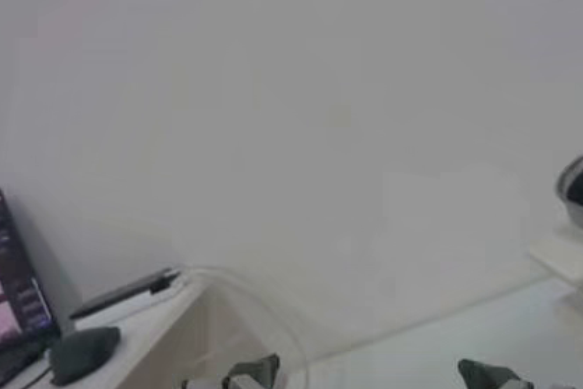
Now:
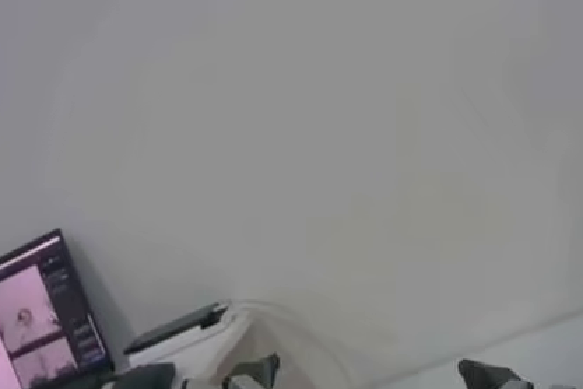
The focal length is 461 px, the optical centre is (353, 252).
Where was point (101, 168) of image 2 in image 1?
[44, 124]
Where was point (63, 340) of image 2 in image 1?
[5, 305]
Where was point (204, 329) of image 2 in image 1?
[154, 294]
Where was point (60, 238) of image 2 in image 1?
[1, 197]
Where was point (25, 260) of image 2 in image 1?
out of view
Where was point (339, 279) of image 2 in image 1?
[294, 246]
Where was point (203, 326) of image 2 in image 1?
[153, 292]
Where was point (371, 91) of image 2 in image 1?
[328, 53]
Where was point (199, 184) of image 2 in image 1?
[149, 144]
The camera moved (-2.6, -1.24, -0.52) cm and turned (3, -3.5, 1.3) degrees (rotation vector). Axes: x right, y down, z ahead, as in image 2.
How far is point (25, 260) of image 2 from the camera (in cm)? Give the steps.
Match in image 1: out of view, so can't triangulate
Depth ≈ 75.1 cm
